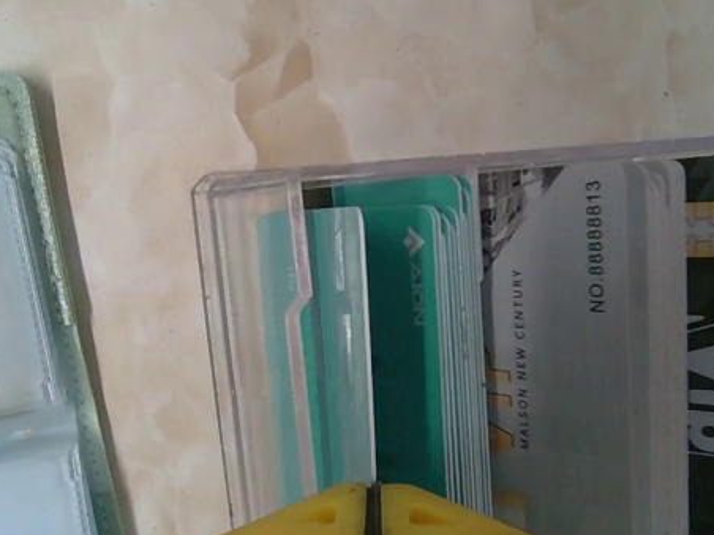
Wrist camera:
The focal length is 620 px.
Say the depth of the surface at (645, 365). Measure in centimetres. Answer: Its depth is about 11.3 centimeters.
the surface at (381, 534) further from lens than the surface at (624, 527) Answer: No
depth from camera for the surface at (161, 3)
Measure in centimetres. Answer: Close to 14.8 centimeters.
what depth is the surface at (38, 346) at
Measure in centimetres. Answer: 14.2 centimeters or so.
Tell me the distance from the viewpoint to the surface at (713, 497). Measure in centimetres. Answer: It's 12.7 centimeters away.
